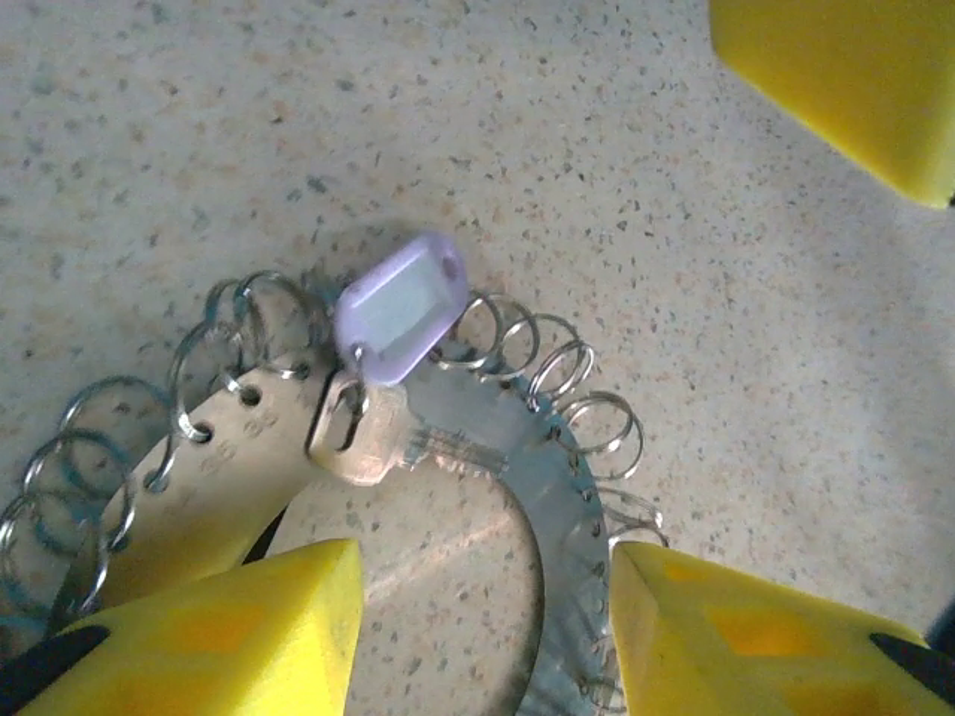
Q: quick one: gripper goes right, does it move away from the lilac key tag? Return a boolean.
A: true
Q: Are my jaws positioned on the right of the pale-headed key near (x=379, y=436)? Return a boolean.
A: true
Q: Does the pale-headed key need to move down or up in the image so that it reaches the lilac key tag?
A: up
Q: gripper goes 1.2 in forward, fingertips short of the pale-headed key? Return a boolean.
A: true
